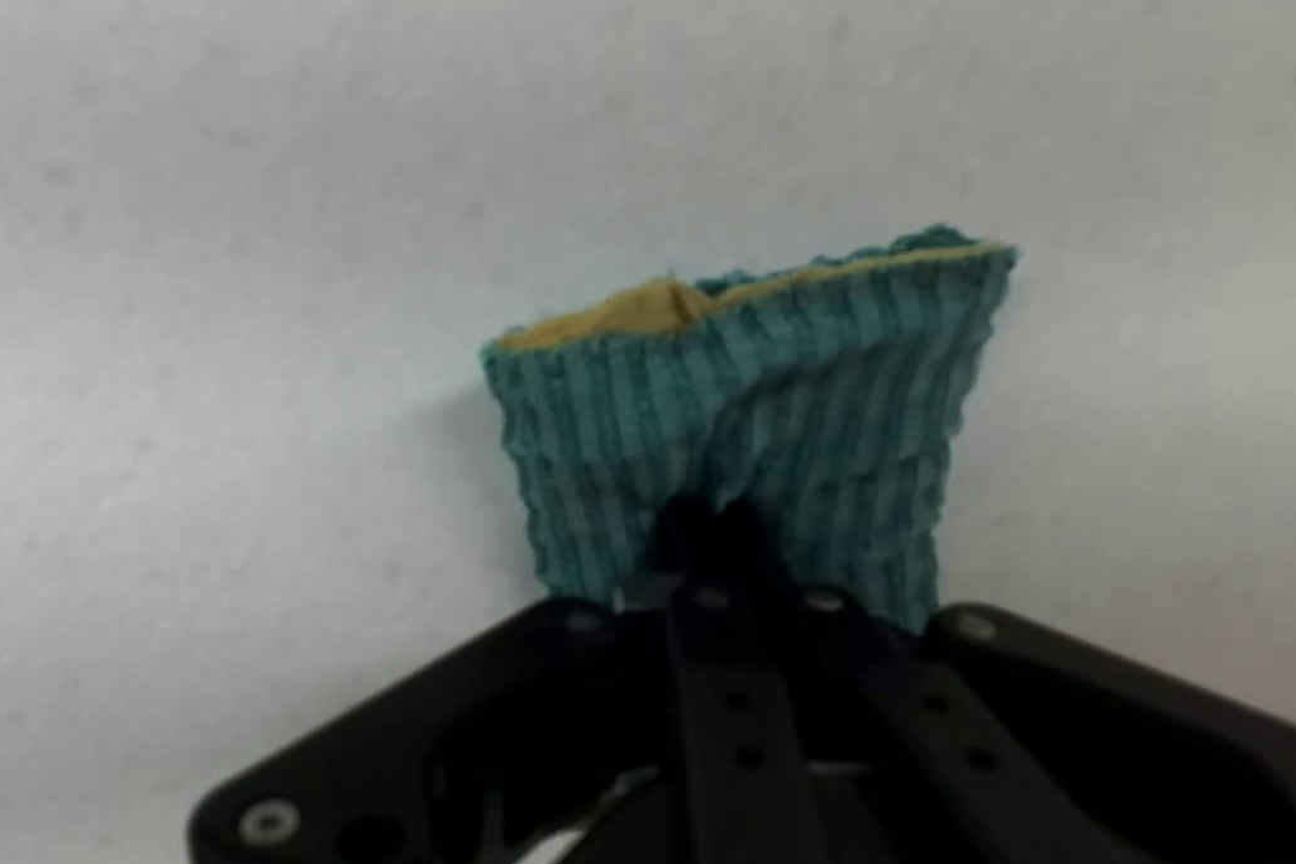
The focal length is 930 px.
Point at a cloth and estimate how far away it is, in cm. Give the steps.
Location: (761, 387)
Edges: (491, 389), (957, 429)
Size in pixels = √((957 - 491)² + (429 - 389)²) = 468 px
Actual size ≈ 7.9 cm
Distance from the camera = focal length × actual size / size in pixels = 930 × 7.9 / 468 = 15.7 cm
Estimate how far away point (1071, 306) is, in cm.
16.7
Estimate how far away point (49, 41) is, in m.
0.147
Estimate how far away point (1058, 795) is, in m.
0.082
